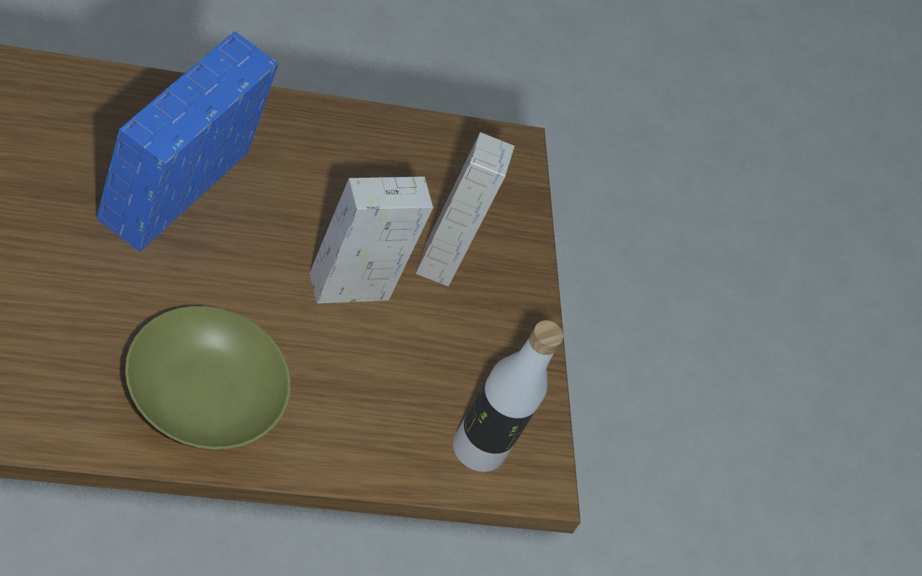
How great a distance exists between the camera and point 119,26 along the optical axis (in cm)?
333.3

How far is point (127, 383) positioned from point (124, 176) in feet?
0.735

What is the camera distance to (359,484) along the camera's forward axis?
2114mm

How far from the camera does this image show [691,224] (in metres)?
3.459

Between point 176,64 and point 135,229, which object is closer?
point 135,229

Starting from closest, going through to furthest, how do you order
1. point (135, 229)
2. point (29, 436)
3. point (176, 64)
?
1. point (29, 436)
2. point (135, 229)
3. point (176, 64)

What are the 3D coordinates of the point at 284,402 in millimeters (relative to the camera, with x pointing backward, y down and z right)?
(-2101, 119, -182)

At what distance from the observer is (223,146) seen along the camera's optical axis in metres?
2.212

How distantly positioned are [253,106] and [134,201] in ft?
0.570

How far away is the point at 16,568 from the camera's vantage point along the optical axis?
9.020 feet

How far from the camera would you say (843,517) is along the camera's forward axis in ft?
10.521

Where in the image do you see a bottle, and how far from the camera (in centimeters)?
(507, 401), 205.7 centimeters

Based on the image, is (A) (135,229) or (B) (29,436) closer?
(B) (29,436)

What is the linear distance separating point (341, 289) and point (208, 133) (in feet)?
0.744

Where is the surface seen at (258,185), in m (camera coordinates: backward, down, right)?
(-2.294, -0.116, -0.229)

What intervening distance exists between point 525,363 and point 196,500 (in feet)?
3.255

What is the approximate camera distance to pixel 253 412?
2.115 m

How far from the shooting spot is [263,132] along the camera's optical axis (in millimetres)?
2340
